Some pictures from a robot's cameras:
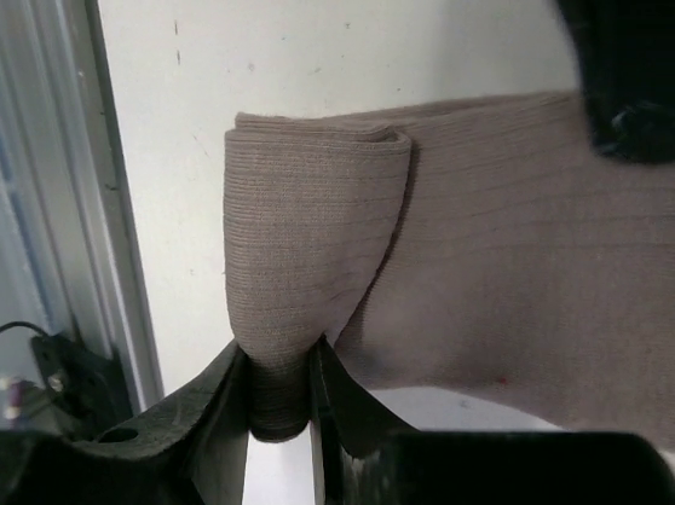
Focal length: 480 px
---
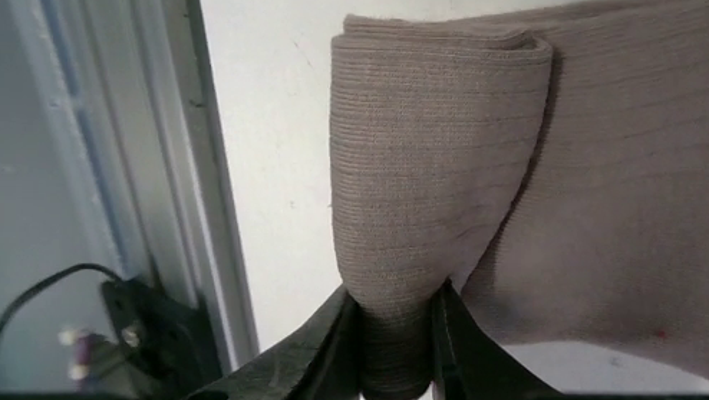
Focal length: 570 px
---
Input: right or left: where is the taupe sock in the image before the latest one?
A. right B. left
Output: A. right
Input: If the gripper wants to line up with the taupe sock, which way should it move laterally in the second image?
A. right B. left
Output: A. right
